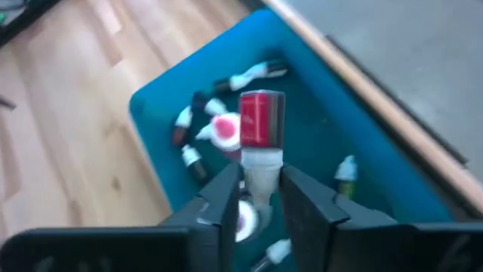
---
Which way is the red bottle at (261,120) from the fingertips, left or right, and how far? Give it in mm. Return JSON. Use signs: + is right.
{"right_mm": -3}
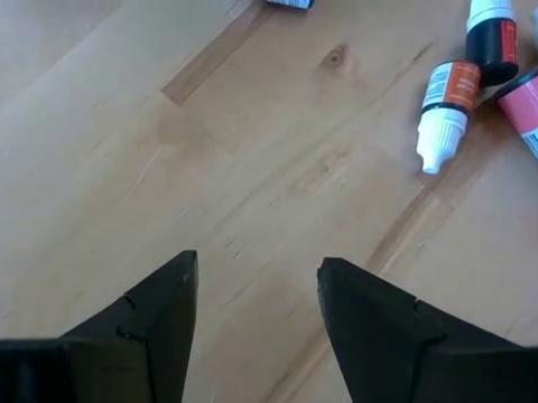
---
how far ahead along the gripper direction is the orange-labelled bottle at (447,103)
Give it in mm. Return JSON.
{"estimate_mm": 57}
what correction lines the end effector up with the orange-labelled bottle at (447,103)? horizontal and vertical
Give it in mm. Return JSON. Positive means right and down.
{"right_mm": 80, "down_mm": -44}
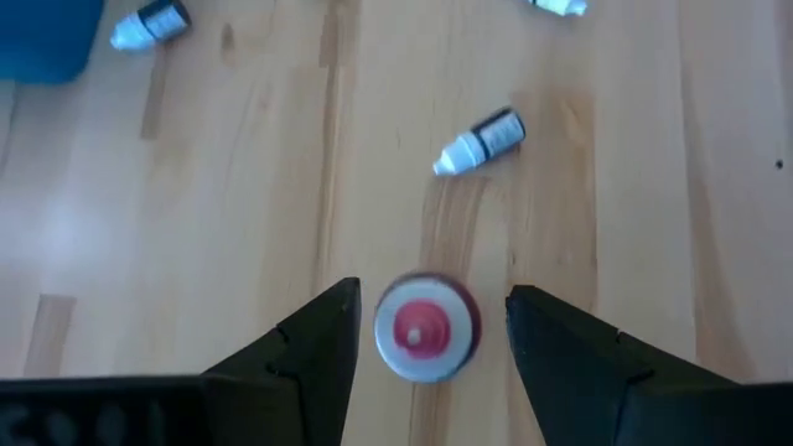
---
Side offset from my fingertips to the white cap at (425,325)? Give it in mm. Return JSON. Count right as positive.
{"right_mm": -3}
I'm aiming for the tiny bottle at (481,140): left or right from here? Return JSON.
{"estimate": "right"}
